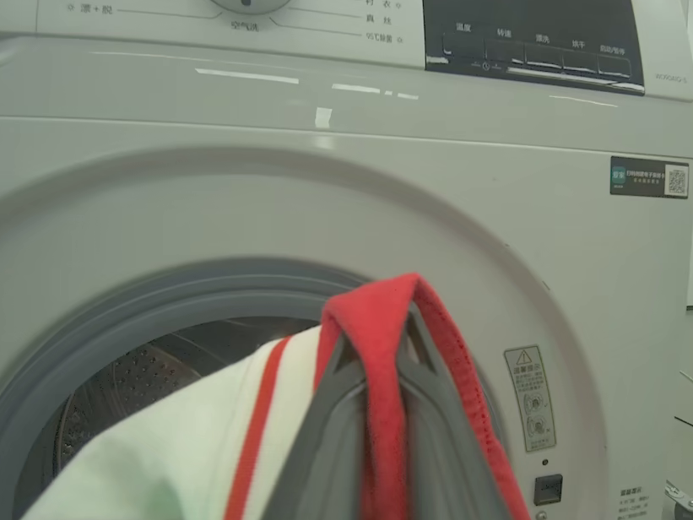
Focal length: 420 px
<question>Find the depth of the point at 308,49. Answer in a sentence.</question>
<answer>The camera depth at the point at 308,49 is 20.8 cm.</answer>
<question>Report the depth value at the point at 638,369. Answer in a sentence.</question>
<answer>The point at 638,369 sits 26.0 cm from the camera.</answer>
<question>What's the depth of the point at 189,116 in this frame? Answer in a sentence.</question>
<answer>From the lens, the point at 189,116 is about 20.6 cm away.</answer>
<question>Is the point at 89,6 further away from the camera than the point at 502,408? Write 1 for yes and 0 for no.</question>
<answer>0</answer>
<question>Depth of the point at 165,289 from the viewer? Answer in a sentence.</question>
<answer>The camera sees the point at 165,289 at a depth of 22.8 cm.</answer>
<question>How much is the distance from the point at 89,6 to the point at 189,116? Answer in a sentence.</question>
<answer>Taking depth into account, the point at 89,6 and the point at 189,116 are 6.8 cm apart.</answer>
